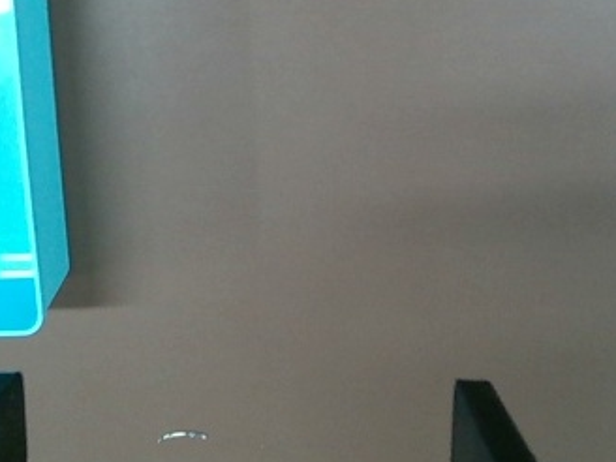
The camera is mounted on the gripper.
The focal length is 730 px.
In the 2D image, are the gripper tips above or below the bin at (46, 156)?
below
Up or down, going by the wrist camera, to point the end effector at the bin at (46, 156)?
up
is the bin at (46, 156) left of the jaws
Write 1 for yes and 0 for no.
1
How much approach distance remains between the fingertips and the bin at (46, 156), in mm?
402
